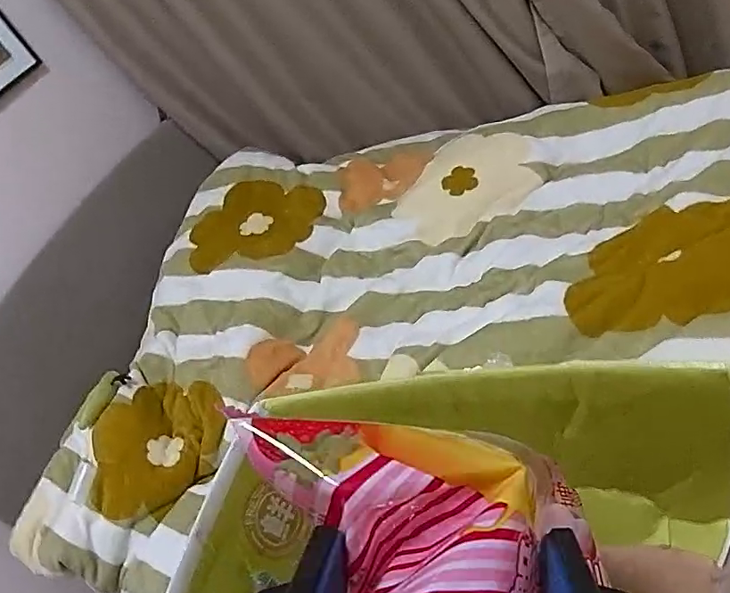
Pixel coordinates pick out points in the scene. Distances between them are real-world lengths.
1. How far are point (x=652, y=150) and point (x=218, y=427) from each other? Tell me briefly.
Measured in 3D, the distance from point (x=652, y=150) to point (x=218, y=427) is 31.6in.
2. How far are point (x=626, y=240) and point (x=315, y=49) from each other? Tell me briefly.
Measured in 3D, the distance from point (x=626, y=240) to point (x=315, y=49) is 36.6in.
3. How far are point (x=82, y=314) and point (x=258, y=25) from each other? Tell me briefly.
Measured in 3D, the distance from point (x=82, y=314) to point (x=258, y=25) is 31.0in.
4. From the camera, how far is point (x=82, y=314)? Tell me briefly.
The camera is separated from point (x=82, y=314) by 44.1in.
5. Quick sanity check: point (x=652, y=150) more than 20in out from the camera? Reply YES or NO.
YES
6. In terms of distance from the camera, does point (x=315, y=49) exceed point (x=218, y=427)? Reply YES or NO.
YES
